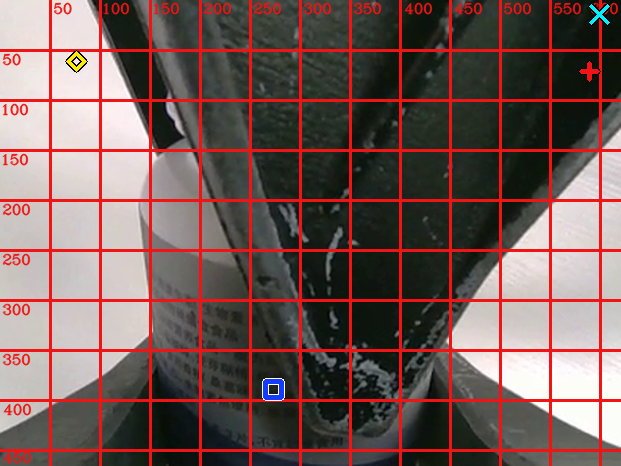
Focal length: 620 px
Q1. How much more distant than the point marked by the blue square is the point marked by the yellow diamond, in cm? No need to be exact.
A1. 38

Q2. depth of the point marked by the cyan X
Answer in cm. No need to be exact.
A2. 6

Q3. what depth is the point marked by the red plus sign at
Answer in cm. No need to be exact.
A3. 7

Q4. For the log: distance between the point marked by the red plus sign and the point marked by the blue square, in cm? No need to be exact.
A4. 6

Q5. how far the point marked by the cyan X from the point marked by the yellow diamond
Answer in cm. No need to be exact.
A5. 47

